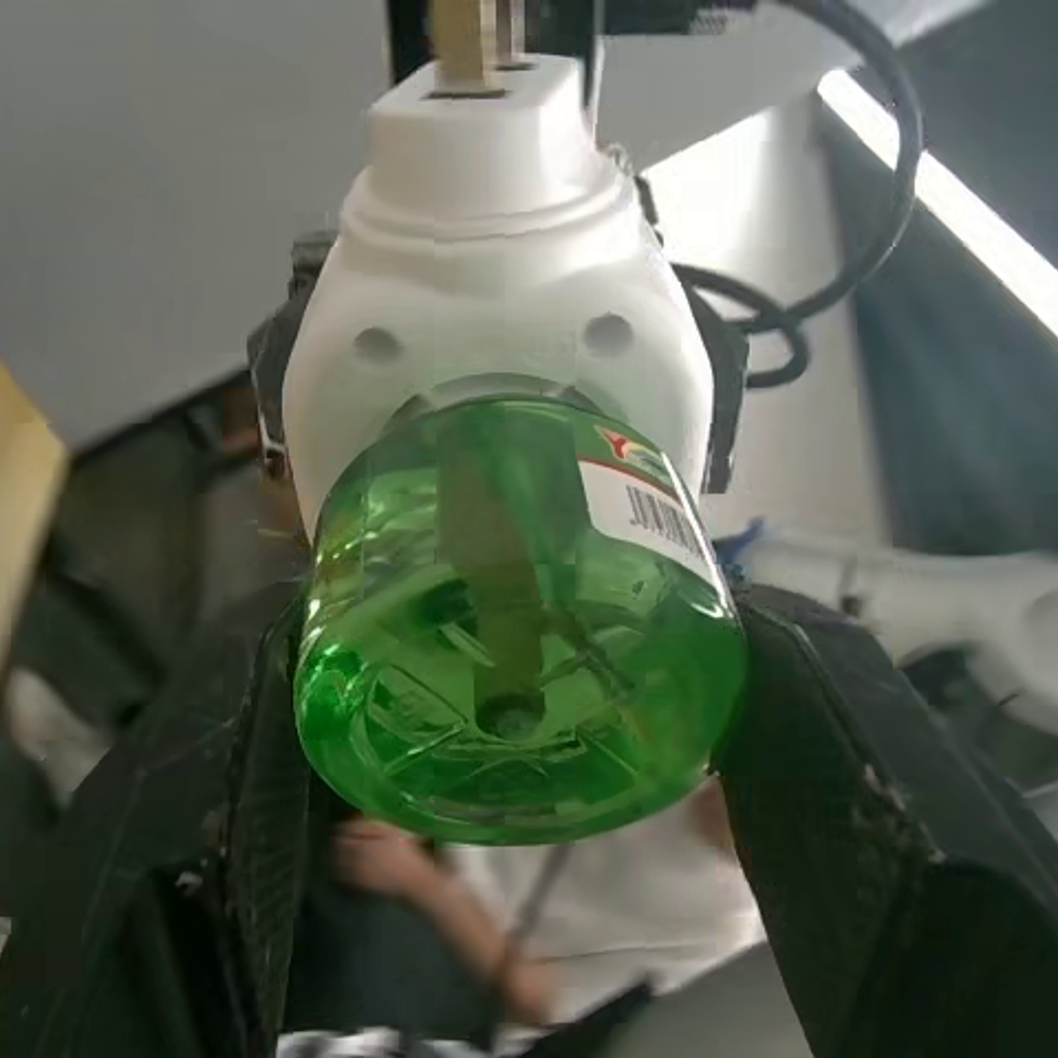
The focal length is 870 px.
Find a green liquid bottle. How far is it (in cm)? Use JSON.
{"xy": [519, 666], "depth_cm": 7.3}
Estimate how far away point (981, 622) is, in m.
0.27
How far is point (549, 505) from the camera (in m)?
0.08
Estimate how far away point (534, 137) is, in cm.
9.5
